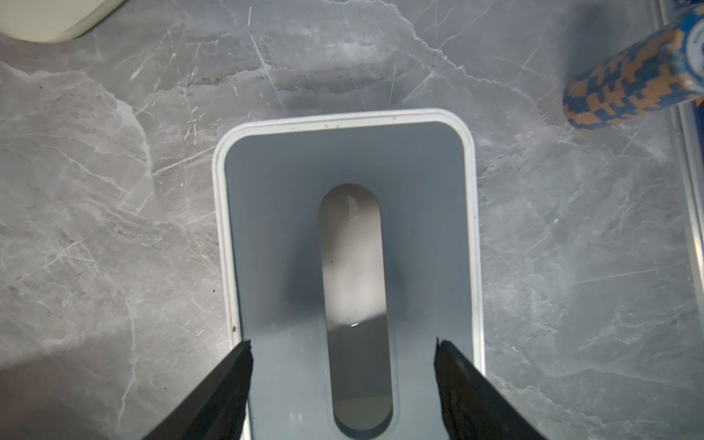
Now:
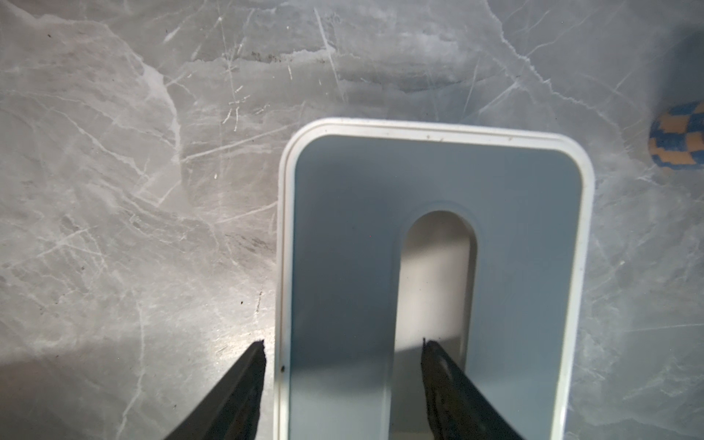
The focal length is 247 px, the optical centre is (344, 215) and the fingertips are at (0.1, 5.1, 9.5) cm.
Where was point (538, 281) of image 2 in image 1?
[437, 234]
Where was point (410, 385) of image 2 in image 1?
[343, 352]
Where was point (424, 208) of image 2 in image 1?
[332, 184]
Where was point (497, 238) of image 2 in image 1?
[398, 201]
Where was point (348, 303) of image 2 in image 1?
[279, 272]
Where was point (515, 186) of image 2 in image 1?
[405, 156]
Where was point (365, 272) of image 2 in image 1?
[290, 244]
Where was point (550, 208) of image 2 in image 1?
[437, 170]
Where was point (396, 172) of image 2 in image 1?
[305, 157]
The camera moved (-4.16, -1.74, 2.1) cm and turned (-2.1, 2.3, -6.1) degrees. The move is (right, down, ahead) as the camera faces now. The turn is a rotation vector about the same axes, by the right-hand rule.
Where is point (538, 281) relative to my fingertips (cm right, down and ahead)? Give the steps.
In image 1: (437, 234)
Lens distortion: small
With the camera's turn undone = (437, 234) rotated by (2.1, -2.3, 6.1) degrees = (424, 234)
Disparity in x = 424 - 538 = -114 px
Pixels from centre = 424 - 344 = 80 px
Depth = (focal length * move right - pixels from centre * move ahead) / disparity = (247 * (-4.16) - 80 * 2.1) / (-114) = (-1027.52 - 168) / (-114) = -1195.52 / (-114) = 10.5 cm
Right of the camera = (x - centre x) * depth / focal length = (538 - 344) * 10.5 / 247 = 8.2 cm
Down from the camera = (y - centre y) * depth / focal length = (281 - 215) * 10.5 / 247 = 2.8 cm
Offset = (right, down, depth) - fingertips = (8.2, 2.8, 10.5) - (0.1, 5.1, 9.5) = (8.1, -2.3, 1.0) cm
Between the fingers? no
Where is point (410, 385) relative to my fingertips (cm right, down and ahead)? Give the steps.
In image 1: (343, 352)
Lens distortion: small
With the camera's turn undone = (343, 352) rotated by (2.1, -2.3, 6.1) degrees = (319, 339)
Disparity in x = 319 - 410 = -91 px
Pixels from centre = 319 - 344 = -25 px
Depth = (focal length * move right - pixels from centre * move ahead) / disparity = (247 * (-4.16) - (-25) * 2.1) / (-91) = (-1027.52 - (-52.5)) / (-91) = -975.02 / (-91) = 10.7 cm
Right of the camera ≈ 2.9 cm
Down from the camera ≈ 6.9 cm
Offset = (right, down, depth) - fingertips = (2.9, 6.9, 10.7) - (0.1, 5.1, 9.5) = (2.8, 1.8, 1.2) cm
Between the fingers? no
